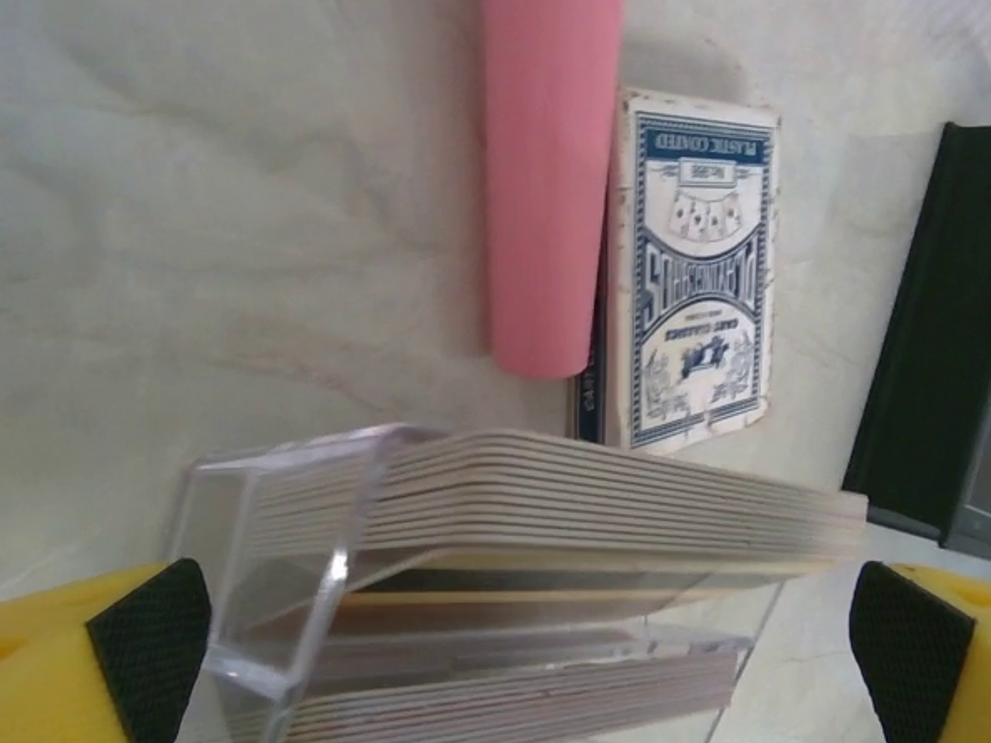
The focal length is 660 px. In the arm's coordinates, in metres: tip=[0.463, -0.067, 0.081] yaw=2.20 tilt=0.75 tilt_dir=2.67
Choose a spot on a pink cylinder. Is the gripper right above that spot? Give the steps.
Pink cylinder: at (551, 149)
Going straight down, the gripper lands at: (345, 486)
Error right in the image ≈ 0.033 m
Error up in the image ≈ 0.070 m
Image right, in the arm's axes = (cos(yaw), sin(yaw)) = (cos(2.20), sin(2.20)) = (-0.589, 0.808)
Image up, in the arm's axes = (-sin(yaw), cos(yaw)) = (-0.808, -0.589)
Move = error right × image right + error up × image up = 0.033 × (-0.589, 0.808) + 0.070 × (-0.808, -0.589) = (-0.076, -0.015) m
Target = tip + move = (0.463, -0.067) + (-0.076, -0.015) = (0.387, -0.082) m
Length of the move = √((-0.076)² + (-0.015)²) = 0.077 m
Lined up (within 0.02 m)? 0.077 ≥ 0.02, so no
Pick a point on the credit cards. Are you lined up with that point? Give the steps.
Credit cards: at (551, 491)
Going straight down, the gripper lands at: (345, 486)
Error right in the image ≈ -0.012 m (measured in the arm's xy plane; from this camera angle, the point appears right of the landing spot)
Error up in the image ≈ 0.023 m
Image right, in the arm's axes = (cos(yaw), sin(yaw)) = (cos(2.20), sin(2.20)) = (-0.589, 0.808)
Image up, in the arm's axes = (-sin(yaw), cos(yaw)) = (-0.808, -0.589)
Move = error right × image right + error up × image up = -0.012 × (-0.589, 0.808) + 0.023 × (-0.808, -0.589) = (-0.012, -0.023) m
Target = tip + move = (0.463, -0.067) + (-0.012, -0.023) = (0.451, -0.090) m
Length of the move = √((-0.012)² + (-0.023)²) = 0.026 m
Lined up (within 0.02 m)? 0.026 ≥ 0.02, so no
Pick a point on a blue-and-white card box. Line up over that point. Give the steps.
Blue-and-white card box: at (701, 274)
Going straight down, the gripper lands at: (345, 486)
Error right in the image ≈ 0.090 m
Error up in the image ≈ 0.043 m
Image right, in the arm's axes = (cos(yaw), sin(yaw)) = (cos(2.20), sin(2.20)) = (-0.589, 0.808)
Image up, in the arm's axes = (-sin(yaw), cos(yaw)) = (-0.808, -0.589)
Move = error right × image right + error up × image up = 0.090 × (-0.589, 0.808) + 0.043 × (-0.808, -0.589) = (-0.088, 0.047) m
Target = tip + move = (0.463, -0.067) + (-0.088, 0.047) = (0.375, -0.020) m
Length of the move = √((-0.088)² + 0.047²) = 0.100 m
Lined up already (within 0.02 m)? 0.100 ≥ 0.02, so no
